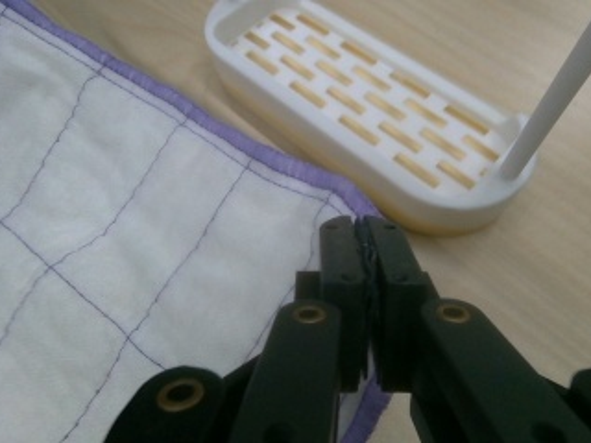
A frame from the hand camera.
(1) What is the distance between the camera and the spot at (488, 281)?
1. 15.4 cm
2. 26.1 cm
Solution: 1
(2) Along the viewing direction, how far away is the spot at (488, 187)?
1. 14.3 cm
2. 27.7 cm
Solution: 1
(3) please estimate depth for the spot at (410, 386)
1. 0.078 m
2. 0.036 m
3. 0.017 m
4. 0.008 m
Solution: 1
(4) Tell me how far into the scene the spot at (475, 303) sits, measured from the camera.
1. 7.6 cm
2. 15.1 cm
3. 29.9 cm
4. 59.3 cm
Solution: 2
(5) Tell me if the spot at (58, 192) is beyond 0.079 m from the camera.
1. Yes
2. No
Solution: 1
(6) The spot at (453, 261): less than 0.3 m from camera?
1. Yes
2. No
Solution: 1
